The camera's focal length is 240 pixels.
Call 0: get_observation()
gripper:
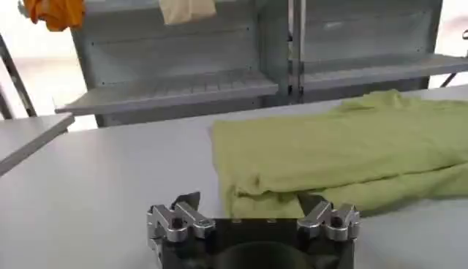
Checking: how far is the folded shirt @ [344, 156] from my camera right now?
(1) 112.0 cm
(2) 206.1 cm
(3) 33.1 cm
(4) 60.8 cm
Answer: (3)
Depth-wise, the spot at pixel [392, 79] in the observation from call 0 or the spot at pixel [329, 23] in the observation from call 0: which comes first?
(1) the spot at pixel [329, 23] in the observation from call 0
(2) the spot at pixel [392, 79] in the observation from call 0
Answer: (2)
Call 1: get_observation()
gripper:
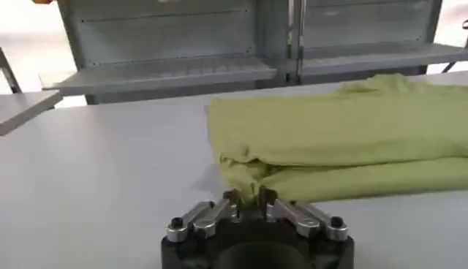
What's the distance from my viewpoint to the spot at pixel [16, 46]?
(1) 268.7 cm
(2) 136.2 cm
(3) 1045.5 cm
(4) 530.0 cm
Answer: (2)
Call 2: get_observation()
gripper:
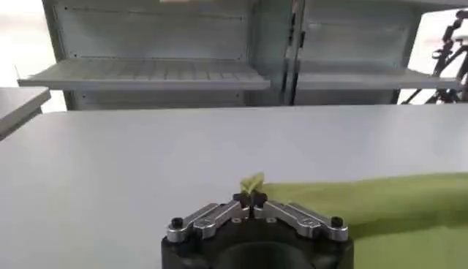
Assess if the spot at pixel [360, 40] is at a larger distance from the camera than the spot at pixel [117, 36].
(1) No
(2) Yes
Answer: (2)
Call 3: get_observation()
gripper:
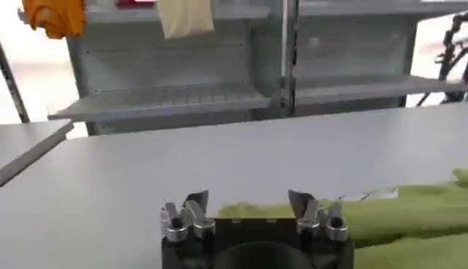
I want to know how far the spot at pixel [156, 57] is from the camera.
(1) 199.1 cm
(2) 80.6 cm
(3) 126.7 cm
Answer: (3)
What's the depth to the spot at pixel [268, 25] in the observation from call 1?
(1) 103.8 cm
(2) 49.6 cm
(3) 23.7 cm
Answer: (1)
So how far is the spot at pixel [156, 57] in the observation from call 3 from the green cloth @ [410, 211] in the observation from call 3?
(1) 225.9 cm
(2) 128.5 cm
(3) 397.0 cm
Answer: (2)
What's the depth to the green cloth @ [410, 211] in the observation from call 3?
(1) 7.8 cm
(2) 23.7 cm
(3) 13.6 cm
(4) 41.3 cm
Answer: (2)
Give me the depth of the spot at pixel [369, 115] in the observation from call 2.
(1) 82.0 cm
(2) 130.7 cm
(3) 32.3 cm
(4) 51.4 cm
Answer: (4)
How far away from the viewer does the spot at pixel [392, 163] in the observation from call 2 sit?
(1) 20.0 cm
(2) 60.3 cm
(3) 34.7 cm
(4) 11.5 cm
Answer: (3)
